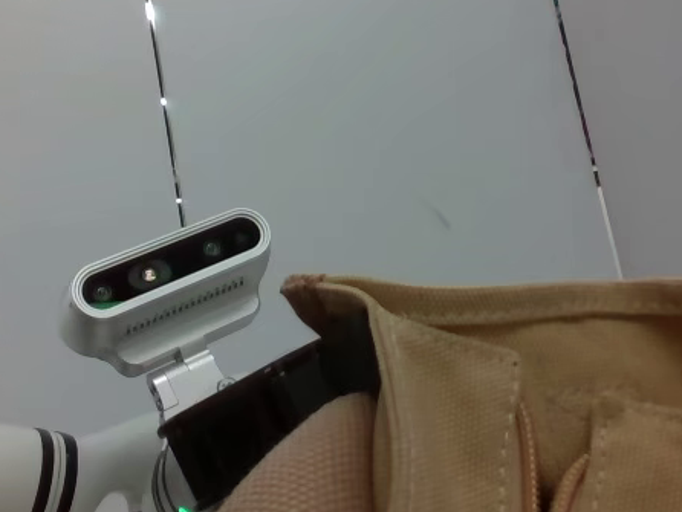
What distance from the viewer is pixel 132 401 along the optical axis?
78.6cm

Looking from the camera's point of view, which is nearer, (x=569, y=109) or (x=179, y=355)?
(x=179, y=355)

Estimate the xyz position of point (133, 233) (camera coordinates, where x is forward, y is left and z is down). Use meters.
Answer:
(0.798, 0.179, -0.020)

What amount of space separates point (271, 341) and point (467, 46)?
0.336 meters

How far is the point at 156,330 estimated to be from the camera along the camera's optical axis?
376 millimetres

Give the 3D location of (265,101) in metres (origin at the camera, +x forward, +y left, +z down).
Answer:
(0.831, 0.069, -0.140)

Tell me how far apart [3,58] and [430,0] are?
1.280 ft

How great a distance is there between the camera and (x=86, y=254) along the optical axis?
78.8 cm

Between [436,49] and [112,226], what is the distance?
34.3 cm

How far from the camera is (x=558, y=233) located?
89.0cm

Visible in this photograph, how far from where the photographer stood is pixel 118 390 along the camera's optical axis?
78.5cm

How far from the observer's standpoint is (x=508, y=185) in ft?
2.894

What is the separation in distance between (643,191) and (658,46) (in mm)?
129

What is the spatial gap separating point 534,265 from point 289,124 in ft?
0.876

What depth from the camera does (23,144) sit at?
30.79 inches

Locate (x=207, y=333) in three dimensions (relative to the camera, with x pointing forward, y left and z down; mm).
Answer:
(391, 56, 33)

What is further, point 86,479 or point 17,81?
point 17,81

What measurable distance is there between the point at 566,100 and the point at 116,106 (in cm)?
42.7

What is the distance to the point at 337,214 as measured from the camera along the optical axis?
0.842m

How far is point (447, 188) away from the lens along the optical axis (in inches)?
34.19
